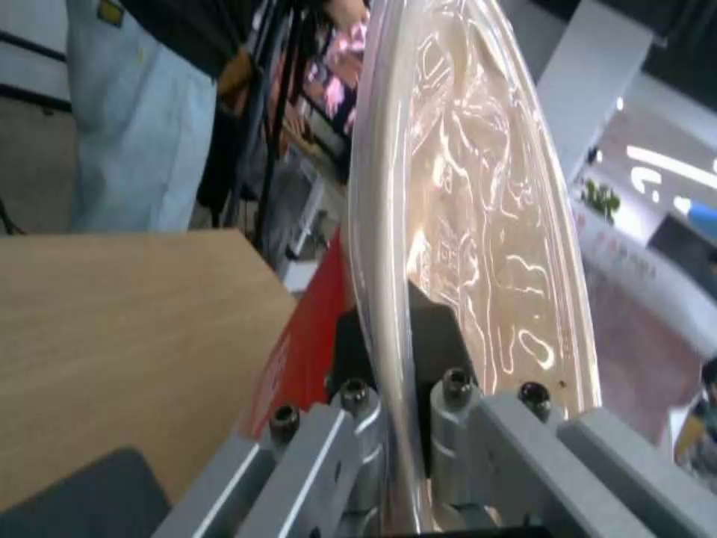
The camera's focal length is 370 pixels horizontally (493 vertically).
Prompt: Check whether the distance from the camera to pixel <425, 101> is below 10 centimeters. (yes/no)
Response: no

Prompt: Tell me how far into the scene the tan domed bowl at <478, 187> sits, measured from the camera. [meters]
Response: 0.181 meters

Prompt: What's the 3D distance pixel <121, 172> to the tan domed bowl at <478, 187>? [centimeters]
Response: 73.5 centimeters

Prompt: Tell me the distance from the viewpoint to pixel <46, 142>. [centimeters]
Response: 165.3 centimeters

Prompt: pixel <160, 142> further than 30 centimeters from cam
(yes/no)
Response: yes

